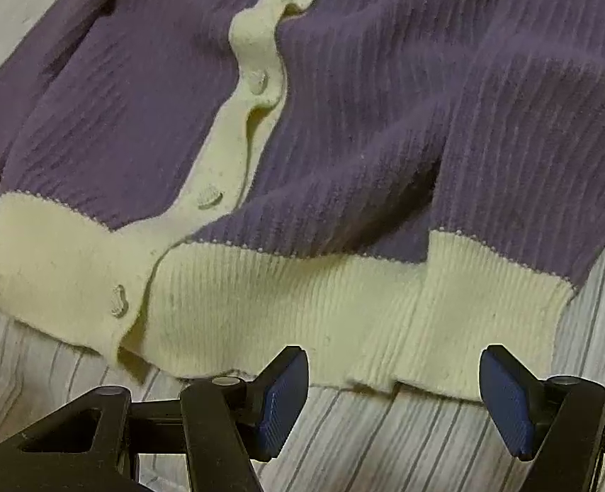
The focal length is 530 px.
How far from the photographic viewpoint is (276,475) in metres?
0.247

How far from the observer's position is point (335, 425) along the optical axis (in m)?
0.249

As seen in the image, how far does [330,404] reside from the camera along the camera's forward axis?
0.253 meters

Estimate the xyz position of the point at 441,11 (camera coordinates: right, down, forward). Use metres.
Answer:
(0.085, -0.150, 0.305)

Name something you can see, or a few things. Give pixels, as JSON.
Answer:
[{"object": "purple ribbed cardigan", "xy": [360, 43]}]

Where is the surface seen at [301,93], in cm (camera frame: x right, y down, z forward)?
(-0.2, -8.9, 30.4)

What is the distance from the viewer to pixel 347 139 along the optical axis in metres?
0.290

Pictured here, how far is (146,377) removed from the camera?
0.921 feet

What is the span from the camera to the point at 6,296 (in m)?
0.290

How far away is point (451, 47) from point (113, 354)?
0.264m

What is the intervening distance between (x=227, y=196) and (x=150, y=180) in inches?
2.22

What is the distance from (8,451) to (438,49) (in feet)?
0.987

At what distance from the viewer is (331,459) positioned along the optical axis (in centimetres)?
24.5

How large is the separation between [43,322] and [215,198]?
0.429ft

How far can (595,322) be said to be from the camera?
23.7cm
